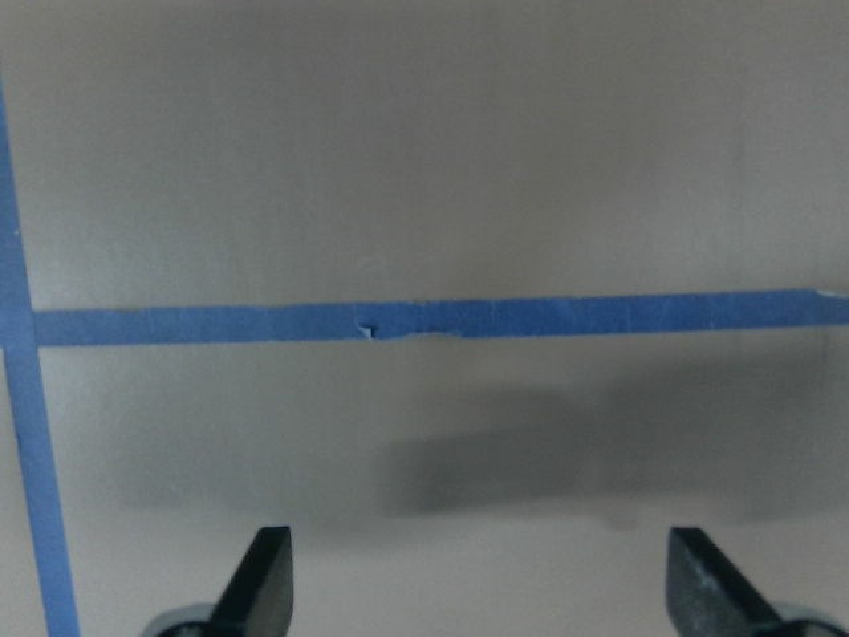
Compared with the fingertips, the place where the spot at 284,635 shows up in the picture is lower.
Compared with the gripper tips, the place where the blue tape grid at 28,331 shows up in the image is higher.
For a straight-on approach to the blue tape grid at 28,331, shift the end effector 4.9 inches left and 2.1 inches up.
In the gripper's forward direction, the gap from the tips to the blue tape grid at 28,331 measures 0.6 inches.
